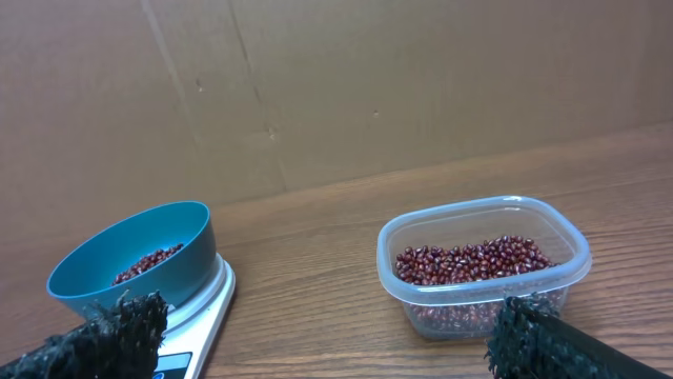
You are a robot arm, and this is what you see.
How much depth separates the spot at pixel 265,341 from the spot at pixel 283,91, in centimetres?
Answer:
24.5 centimeters
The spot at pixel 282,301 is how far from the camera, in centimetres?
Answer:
38.3 centimeters
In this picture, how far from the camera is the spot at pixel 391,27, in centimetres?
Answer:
52.8 centimeters
